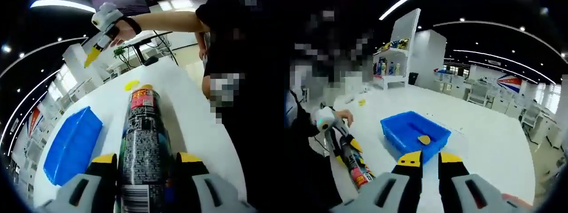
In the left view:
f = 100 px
From the spot at pixel 84,37 to the chip container at 144,133 it is 5132 mm.
When the chip container at 144,133 and the spot at pixel 153,165 are compared by camera distance, the farther is the chip container at 144,133.
From the viewpoint of this photo, the spot at pixel 158,173 is 69 mm away.
In this image, the depth of the spot at pixel 102,118 is roughly 325 mm.
The range offset of the spot at pixel 64,91 beyond the spot at pixel 106,27 is 4349 mm.
In this image, the depth of the spot at pixel 84,37 is roughly 3084 mm.
